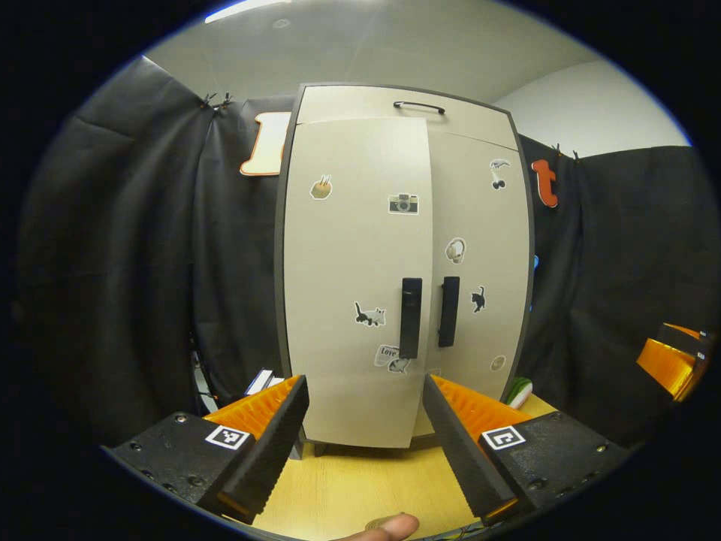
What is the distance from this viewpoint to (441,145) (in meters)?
0.39

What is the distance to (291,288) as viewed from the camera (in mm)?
395

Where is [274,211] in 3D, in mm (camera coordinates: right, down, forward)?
(-281, -219, 728)

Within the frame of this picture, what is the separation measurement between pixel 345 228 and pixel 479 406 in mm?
318

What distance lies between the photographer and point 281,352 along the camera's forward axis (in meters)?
0.41

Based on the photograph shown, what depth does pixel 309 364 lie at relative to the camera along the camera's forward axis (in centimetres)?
39.9

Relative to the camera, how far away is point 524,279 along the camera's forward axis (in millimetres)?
411

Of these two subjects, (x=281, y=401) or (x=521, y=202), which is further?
(x=521, y=202)

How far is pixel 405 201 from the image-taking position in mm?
334

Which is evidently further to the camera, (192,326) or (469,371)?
(192,326)

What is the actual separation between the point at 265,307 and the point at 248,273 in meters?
0.14

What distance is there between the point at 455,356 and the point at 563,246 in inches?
33.79

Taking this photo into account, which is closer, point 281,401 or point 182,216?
point 281,401

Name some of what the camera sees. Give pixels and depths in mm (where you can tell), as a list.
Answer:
- light wooden tabletop [354,488]
- pale cabinet [405,105]: 393 mm

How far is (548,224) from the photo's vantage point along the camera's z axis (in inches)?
30.59

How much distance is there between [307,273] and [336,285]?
0.06 metres

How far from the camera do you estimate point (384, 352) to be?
1.189 feet

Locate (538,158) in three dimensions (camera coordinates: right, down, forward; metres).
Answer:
(0.788, -0.572, 0.737)
